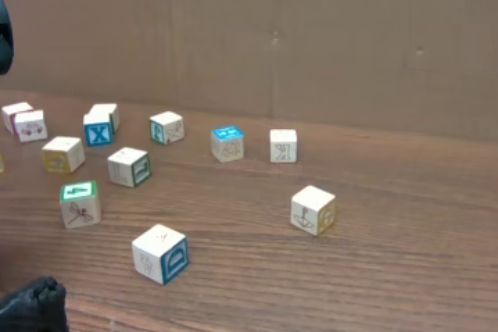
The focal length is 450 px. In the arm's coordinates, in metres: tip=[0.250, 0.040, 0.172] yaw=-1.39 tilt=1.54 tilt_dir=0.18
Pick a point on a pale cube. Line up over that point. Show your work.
Pale cube: pixel (79, 200)
Going straight down, the gripper lands: below the picture
Offset right in the picture ≈ -0.194 m
Offset up in the picture ≈ 0.263 m
Picture right, in the arm's axes = (cos(yaw), sin(yaw)) = (cos(-1.39), sin(-1.39)) = (0.180, -0.984)
Picture up, in the arm's axes = (-sin(yaw), cos(yaw)) = (0.984, 0.180)
Move = offset right · picture right + offset up · picture up = -0.194 · (0.180, -0.984) + 0.263 · (0.984, 0.180) = (0.224, 0.238) m
Target = tip + move = (0.250, 0.040) + (0.224, 0.238) = (0.474, 0.278) m
Distance to move = √(0.224² + 0.238²) = 0.327 m
Lined up before the move (within 0.02 m)? 0.327 ≥ 0.02, so no
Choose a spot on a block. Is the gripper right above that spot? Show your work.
Block: pixel (160, 250)
Going straight down, the gripper lands: below the picture
Offset right in the picture ≈ -0.102 m
Offset up in the picture ≈ 0.198 m
Picture right, in the arm's axes = (cos(yaw), sin(yaw)) = (cos(-1.39), sin(-1.39)) = (0.180, -0.984)
Picture up, in the arm's axes = (-sin(yaw), cos(yaw)) = (0.984, 0.180)
Move = offset right · picture right + offset up · picture up = -0.102 · (0.180, -0.984) + 0.198 · (0.984, 0.180) = (0.176, 0.136) m
Target = tip + move = (0.250, 0.040) + (0.176, 0.136) = (0.426, 0.176) m
Distance to move = √(0.176² + 0.136²) = 0.222 m
Lined up (within 0.02 m)? 0.222 ≥ 0.02, so no
